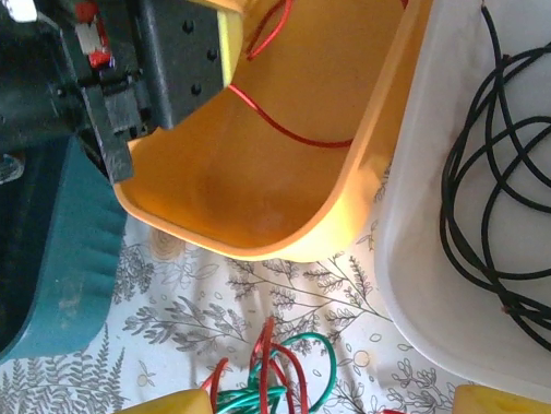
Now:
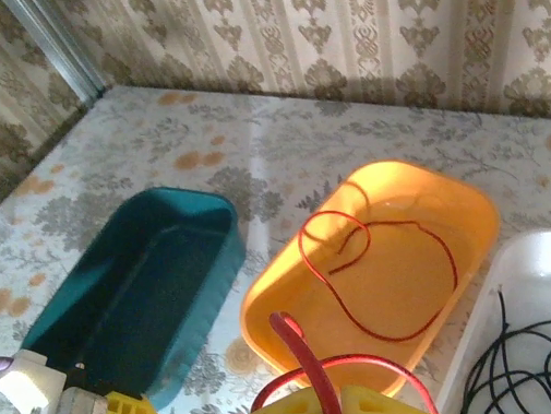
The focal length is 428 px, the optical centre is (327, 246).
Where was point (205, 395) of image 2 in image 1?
[136, 298]
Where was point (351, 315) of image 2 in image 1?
[286, 132]
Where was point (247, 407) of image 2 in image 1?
[186, 299]
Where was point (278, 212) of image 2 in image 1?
hidden
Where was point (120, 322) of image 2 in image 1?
[30, 244]
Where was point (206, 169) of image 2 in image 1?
hidden
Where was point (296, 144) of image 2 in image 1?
out of view
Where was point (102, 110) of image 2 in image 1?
out of view
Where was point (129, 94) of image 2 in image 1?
out of view
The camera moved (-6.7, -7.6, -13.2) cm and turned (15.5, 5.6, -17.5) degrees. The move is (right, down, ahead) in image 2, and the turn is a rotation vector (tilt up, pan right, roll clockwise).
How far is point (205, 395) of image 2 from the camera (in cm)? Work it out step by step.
Match in image 1: (136, 298)
Lens distortion: small
With the camera's turn undone = (136, 298) rotated by (-15.5, -5.6, 17.5) degrees = (45, 351)
Parallax in x = 45 - 205 = -160 px
Pixels from centre = 45 - 327 = -282 px
Depth = (focal length × move right - pixels from centre × move ahead) / parallax = (428 × (-6.7) - (-282) × (-13.2)) / (-160) = (-2867.6 - 3722.4) / (-160) = -6590 / (-160) = 41.2 cm
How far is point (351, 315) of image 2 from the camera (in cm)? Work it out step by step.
Match in image 1: (286, 132)
Lens distortion: small
With the camera's turn undone = (286, 132) rotated by (-15.5, -5.6, 17.5) degrees = (264, 235)
Parallax in x = 264 - 351 = -87 px
Pixels from centre = 264 - 327 = -63 px
Depth = (focal length × move right - pixels from centre × move ahead) / parallax = (428 × (-6.7) - (-63) × (-13.2)) / (-87) = (-2867.6 - 831.6) / (-87) = -3699.2 / (-87) = 42.5 cm
